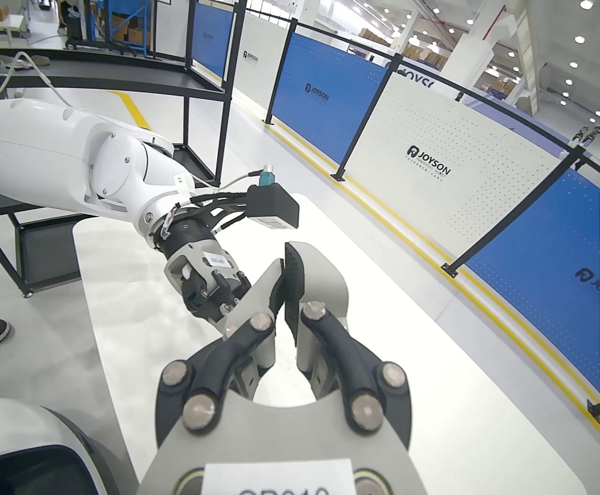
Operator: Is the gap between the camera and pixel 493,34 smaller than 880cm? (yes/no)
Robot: Yes
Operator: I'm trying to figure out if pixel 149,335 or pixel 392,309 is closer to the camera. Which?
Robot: pixel 149,335
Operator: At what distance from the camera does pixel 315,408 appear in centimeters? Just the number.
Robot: 5.8
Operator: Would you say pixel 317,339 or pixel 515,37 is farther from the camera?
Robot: pixel 515,37
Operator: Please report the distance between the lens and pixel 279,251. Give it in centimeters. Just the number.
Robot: 50.3
